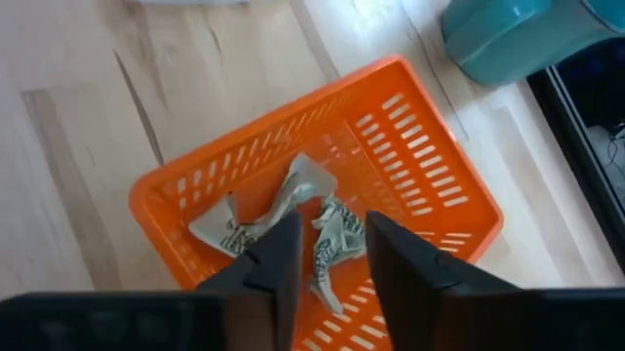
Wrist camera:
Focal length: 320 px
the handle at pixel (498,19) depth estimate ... 21.2cm
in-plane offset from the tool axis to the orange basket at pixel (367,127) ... Right by 2.5cm; up by 1.2cm
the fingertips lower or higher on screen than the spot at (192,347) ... Higher
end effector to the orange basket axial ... 10.7cm
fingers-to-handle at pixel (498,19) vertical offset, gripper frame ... Up by 7.9cm
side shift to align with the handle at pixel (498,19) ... Right by 11.5cm
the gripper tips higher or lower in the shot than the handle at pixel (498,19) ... Lower
